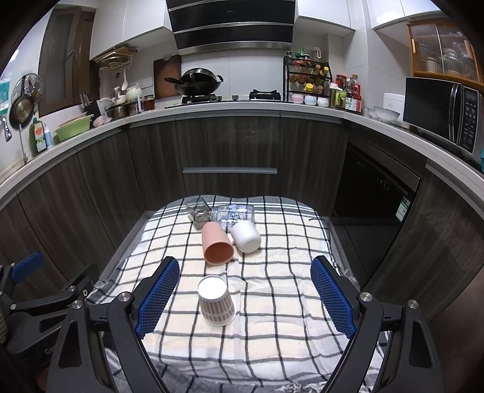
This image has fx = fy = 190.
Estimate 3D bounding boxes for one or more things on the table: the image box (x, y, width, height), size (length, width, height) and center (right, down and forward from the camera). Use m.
white cup: [197, 275, 38, 51]; [0.061, 0.058, 0.093]; [-0.045, 0.196, 0.296] m
white cup: [231, 220, 30, 33]; [0.065, 0.059, 0.062]; [0.009, 0.111, 0.473] m
pink cup: [202, 222, 32, 43]; [0.093, 0.071, 0.071]; [-0.063, 0.115, 0.462] m

